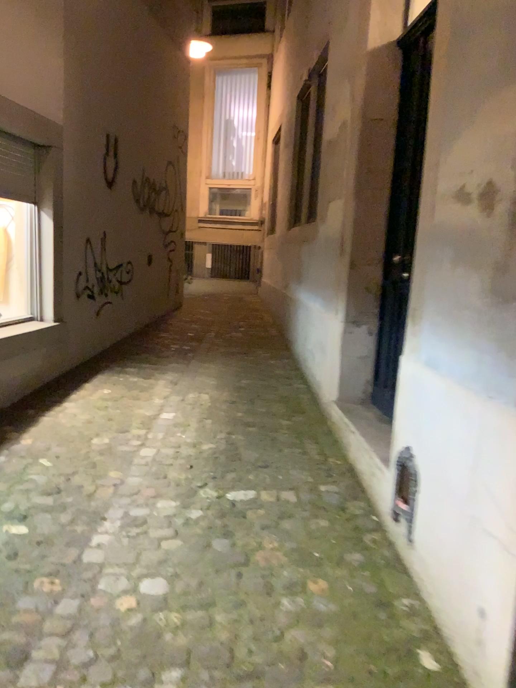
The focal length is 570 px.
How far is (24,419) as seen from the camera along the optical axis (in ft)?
10.6

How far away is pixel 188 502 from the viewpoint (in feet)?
8.03

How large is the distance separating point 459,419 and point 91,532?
143 centimetres

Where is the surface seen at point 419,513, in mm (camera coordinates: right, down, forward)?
(586, 639, 2057)

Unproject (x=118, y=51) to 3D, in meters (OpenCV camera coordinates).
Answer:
(-1.12, -2.31, 4.61)

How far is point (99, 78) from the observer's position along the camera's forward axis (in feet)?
13.9

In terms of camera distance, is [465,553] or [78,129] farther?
[78,129]

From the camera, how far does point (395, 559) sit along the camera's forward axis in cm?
212

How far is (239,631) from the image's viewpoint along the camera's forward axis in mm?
1721

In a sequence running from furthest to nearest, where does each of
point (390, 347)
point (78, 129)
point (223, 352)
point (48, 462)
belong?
point (223, 352) → point (78, 129) → point (390, 347) → point (48, 462)

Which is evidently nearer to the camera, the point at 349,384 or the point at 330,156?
the point at 349,384

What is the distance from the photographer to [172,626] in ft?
5.69

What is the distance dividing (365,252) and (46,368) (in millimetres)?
2148

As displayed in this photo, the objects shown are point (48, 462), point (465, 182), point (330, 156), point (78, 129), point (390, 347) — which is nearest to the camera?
point (465, 182)

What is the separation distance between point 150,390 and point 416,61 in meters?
2.55

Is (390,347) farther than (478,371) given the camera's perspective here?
Yes

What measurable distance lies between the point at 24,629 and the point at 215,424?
175 cm

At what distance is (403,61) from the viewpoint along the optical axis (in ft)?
10.0

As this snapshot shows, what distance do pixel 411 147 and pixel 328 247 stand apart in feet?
3.66

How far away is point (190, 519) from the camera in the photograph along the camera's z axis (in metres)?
2.33

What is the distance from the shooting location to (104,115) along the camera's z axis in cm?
439

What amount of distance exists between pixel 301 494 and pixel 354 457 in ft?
1.44

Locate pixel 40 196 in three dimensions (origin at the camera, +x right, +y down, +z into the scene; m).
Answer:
(-1.40, -0.91, 3.68)
